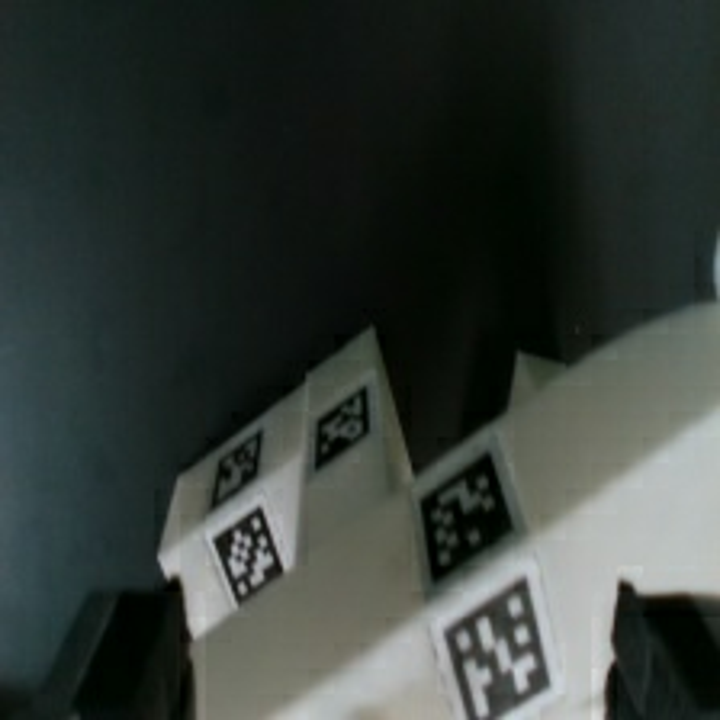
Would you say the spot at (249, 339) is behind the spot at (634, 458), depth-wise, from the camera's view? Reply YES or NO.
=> YES
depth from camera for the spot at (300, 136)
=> 18.8 cm
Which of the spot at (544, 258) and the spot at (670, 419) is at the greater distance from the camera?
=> The spot at (544, 258)
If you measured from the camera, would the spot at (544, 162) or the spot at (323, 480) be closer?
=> The spot at (323, 480)
